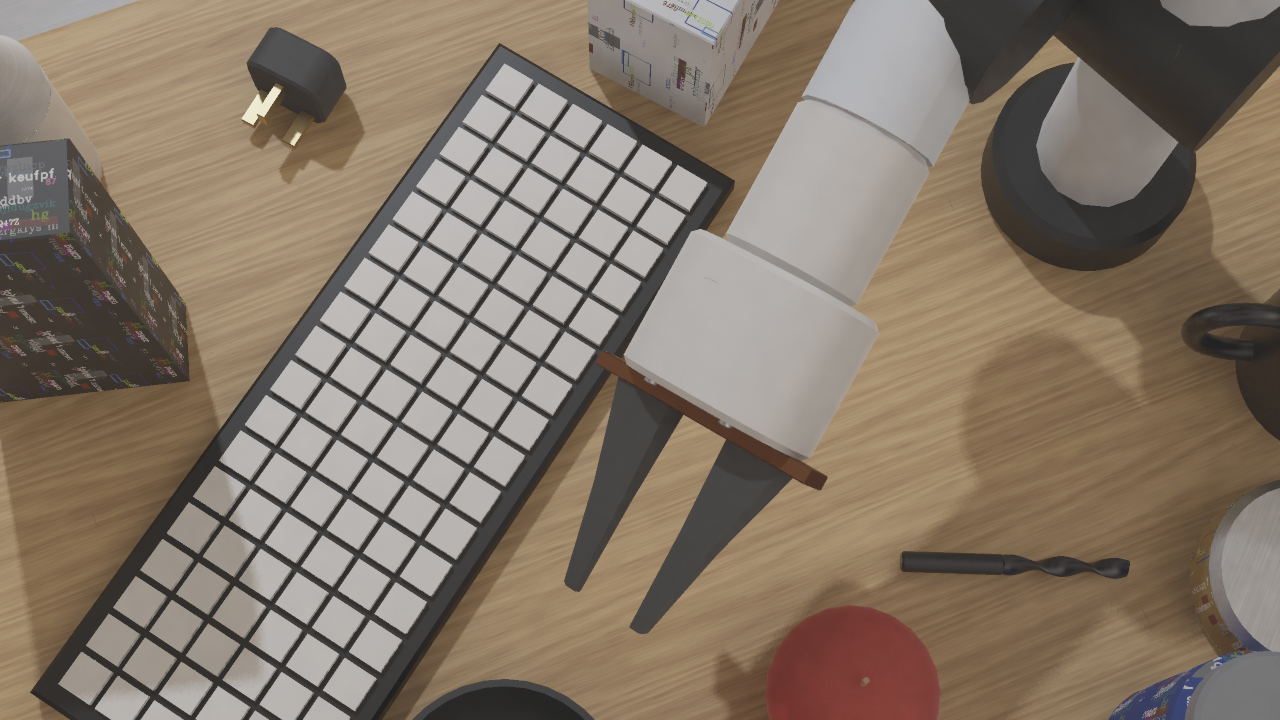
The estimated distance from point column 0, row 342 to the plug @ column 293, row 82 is 7 in.
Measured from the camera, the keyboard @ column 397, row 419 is 32 in away.
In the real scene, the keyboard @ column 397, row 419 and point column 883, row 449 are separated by 9 in, point to point.
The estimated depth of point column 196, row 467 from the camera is 31 in.
